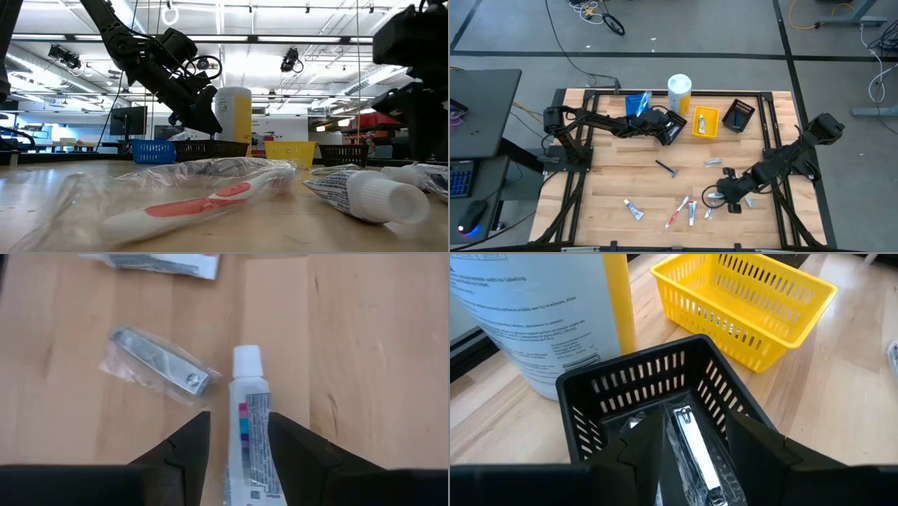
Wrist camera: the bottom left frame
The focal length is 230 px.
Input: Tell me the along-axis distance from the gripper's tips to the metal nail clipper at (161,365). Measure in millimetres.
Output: 37 mm
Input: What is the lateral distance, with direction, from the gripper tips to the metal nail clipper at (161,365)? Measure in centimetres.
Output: 4.8 cm left
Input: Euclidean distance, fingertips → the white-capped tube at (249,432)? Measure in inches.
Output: 0.5 in
